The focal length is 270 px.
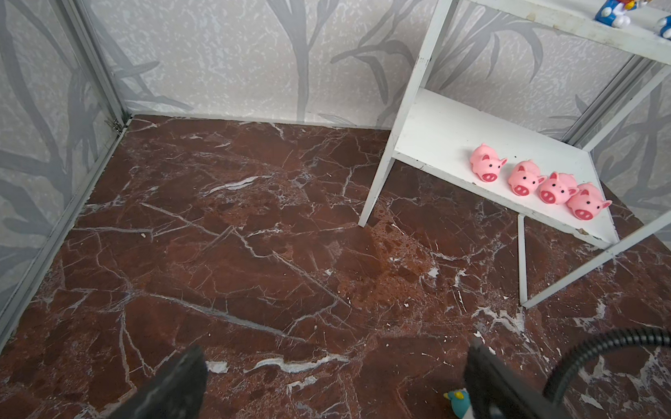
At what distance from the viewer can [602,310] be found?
461 mm

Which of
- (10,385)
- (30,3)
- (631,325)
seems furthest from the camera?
(631,325)

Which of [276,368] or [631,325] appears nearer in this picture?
[276,368]

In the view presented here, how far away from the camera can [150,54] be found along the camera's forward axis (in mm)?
528

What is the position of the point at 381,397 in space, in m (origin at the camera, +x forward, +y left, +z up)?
(0.332, -0.055, -0.211)

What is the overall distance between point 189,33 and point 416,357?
0.645 m

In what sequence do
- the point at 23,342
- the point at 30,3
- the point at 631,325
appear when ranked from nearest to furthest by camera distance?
the point at 23,342, the point at 30,3, the point at 631,325

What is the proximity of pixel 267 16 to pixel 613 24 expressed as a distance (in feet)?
1.655

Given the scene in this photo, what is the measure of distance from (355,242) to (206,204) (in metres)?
0.258

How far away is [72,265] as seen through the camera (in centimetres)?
36.6

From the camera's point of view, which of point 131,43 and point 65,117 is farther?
point 131,43

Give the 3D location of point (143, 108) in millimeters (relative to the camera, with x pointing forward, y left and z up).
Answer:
(596, 421, 207)

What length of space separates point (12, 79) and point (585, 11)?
2.222 ft

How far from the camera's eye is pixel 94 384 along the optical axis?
0.297 m

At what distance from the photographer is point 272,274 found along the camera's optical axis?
1.329ft

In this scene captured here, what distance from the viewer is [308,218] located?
47.7cm

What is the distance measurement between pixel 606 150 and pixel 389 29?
2.313 ft

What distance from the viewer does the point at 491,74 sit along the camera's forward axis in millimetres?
667

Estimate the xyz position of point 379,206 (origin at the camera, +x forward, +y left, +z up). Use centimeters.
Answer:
(52.1, -8.4, 0.5)

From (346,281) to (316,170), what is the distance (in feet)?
0.752

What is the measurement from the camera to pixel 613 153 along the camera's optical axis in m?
0.750

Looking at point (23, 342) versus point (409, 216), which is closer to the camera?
point (23, 342)

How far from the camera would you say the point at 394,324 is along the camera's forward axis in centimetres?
38.8
